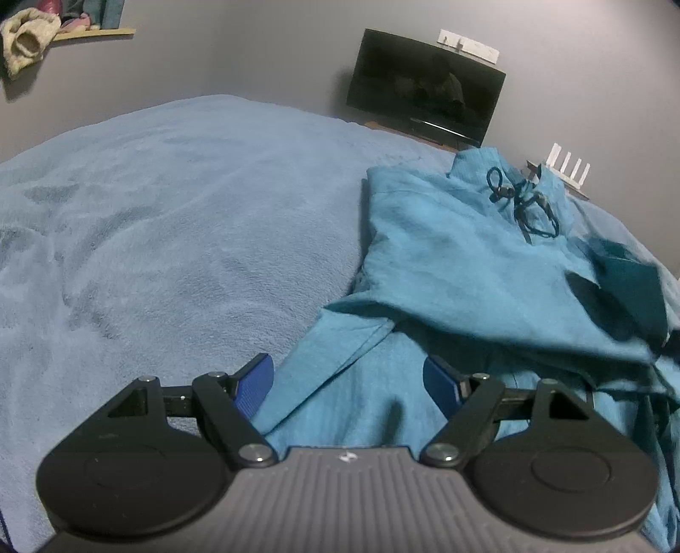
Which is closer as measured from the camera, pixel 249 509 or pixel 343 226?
pixel 249 509

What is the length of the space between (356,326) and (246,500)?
0.602 ft

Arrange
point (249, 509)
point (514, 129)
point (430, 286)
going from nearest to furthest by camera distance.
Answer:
point (249, 509) < point (430, 286) < point (514, 129)

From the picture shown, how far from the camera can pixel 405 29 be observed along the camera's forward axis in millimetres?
1327

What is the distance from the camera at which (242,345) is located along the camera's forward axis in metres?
0.199

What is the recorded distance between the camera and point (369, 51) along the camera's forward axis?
4.388 ft

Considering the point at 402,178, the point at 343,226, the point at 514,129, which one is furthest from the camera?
the point at 514,129

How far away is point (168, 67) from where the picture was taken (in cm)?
135.0

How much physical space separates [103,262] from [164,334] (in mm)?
96

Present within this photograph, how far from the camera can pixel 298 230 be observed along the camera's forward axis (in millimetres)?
319

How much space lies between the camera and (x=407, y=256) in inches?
11.50

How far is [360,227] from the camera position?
35.9 cm

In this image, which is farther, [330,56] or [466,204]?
[330,56]

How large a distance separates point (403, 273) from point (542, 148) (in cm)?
184.2

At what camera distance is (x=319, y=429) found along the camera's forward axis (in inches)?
6.71

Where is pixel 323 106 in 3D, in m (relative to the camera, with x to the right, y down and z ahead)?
(-0.144, -1.077, 1.672)

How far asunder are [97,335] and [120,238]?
0.107m

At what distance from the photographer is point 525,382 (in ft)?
0.744

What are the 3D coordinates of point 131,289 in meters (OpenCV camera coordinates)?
(-0.160, 0.003, 0.193)

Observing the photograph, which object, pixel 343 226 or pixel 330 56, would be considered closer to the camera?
pixel 343 226

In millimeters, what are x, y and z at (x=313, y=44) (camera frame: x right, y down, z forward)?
(-207, -1442, 1468)

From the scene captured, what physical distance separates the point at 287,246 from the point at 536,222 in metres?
0.477

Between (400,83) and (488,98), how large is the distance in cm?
47.9
